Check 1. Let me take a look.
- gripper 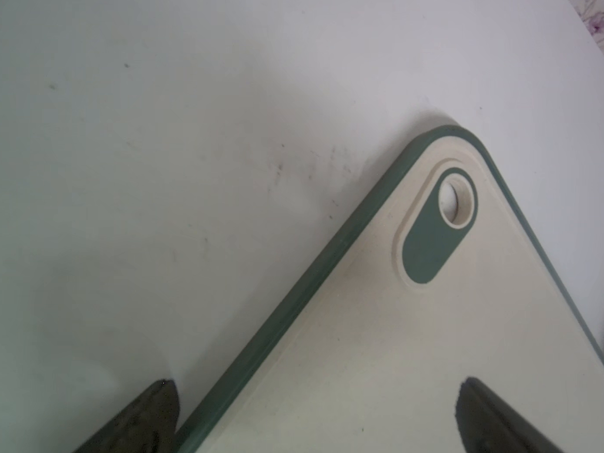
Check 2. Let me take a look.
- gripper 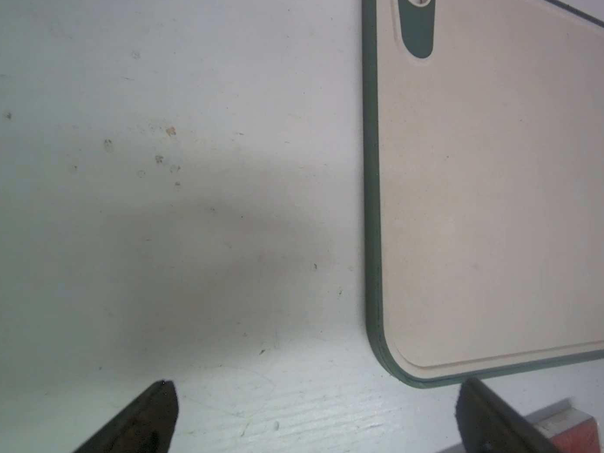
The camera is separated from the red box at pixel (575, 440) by 0.203 meters.
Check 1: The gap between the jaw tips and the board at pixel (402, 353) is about 0.046 meters.
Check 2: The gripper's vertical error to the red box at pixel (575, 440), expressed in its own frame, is 0.127 meters down.
